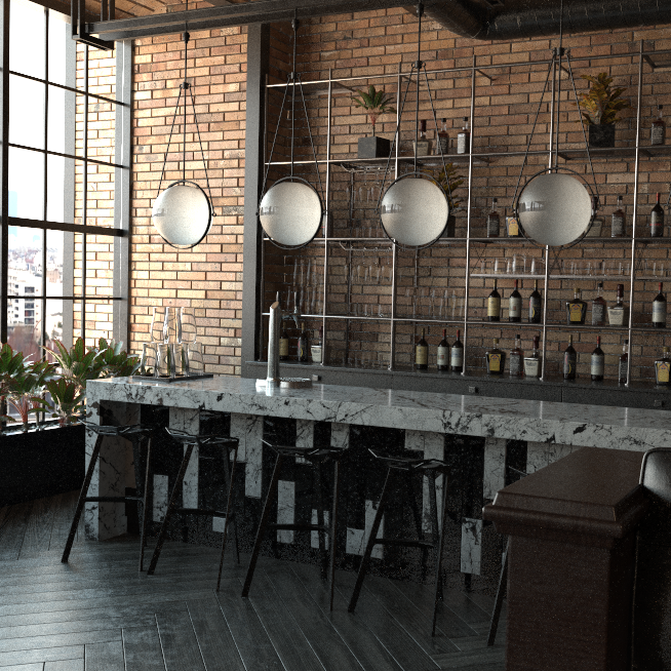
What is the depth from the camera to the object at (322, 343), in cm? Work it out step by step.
Edges: (322, 326), (320, 363)
True size across the line of sight ~ 28.1 cm
Size in pixels = sqrt((322 - 320)**2 + (363 - 326)**2) = 37 px
Focal length ~ 910 px
Distance = focal length * true size / size in pixels = 910 * 28.1 / 37 = 691.1 cm
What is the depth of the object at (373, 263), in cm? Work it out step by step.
Edges: (374, 248), (374, 283)
True size across the line of sight ~ 25.8 cm
Size in pixels = 283 - 248 = 35 px
Distance = focal length * true size / size in pixels = 910 * 25.8 / 35 = 670.8 cm
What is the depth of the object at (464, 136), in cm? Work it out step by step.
Edges: (464, 117), (463, 154)
True size across the line of sight ~ 26.4 cm
Size in pixels = sqrt((464 - 463)**2 + (154 - 117)**2) = 37 px
Distance = focal length * true size / size in pixels = 910 * 26.4 / 37 = 649.3 cm
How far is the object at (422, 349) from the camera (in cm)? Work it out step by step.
Edges: (423, 328), (423, 370)
True size across the line of sight ~ 30.6 cm
Size in pixels = 370 - 328 = 42 px
Distance = focal length * true size / size in pixels = 910 * 30.6 / 42 = 663.0 cm
